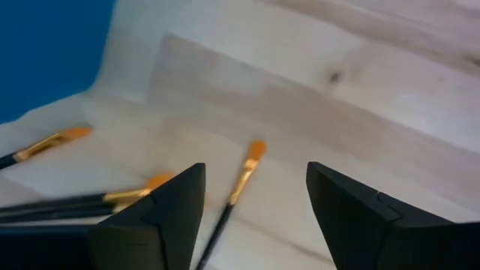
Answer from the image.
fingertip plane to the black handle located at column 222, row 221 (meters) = 0.03
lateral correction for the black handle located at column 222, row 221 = left
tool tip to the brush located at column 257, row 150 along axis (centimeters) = 4
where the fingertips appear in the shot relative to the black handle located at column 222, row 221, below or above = above
